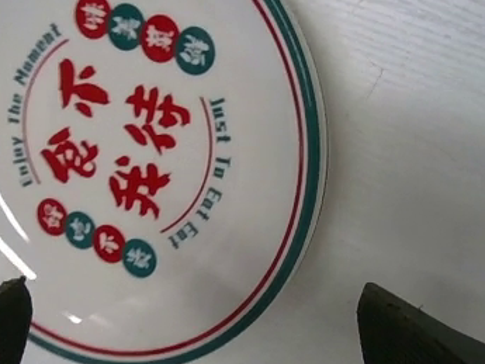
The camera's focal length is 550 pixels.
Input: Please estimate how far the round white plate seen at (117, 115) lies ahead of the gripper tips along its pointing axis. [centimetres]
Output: 11 cm.
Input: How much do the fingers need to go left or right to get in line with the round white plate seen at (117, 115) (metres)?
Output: 0.04 m left.
